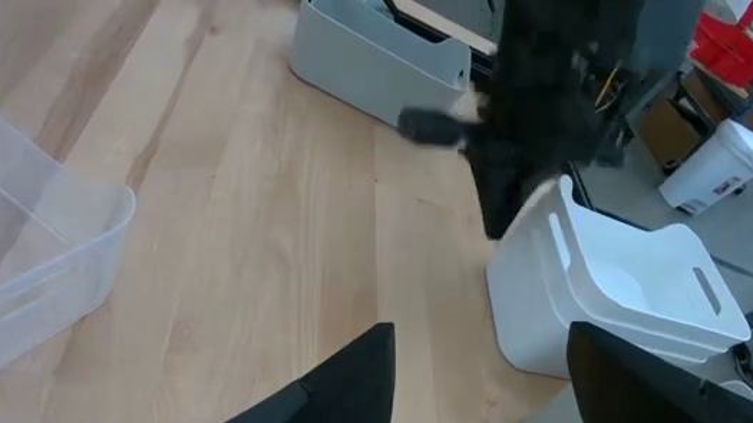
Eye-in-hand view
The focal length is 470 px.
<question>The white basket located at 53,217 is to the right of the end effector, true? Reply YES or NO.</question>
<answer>NO</answer>
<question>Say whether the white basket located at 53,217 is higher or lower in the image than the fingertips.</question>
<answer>higher</answer>
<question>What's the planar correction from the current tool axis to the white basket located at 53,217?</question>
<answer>left 25.1 cm; down 2.1 cm</answer>
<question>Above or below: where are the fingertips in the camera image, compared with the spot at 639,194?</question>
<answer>below</answer>
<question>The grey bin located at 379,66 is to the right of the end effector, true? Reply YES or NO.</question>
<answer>NO</answer>
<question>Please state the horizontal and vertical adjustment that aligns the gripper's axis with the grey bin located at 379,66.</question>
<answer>left 6.9 cm; up 7.4 cm</answer>
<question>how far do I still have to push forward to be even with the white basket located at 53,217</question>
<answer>about 18.6 cm</answer>
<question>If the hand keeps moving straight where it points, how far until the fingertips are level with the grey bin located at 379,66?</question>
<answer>about 42.6 cm</answer>
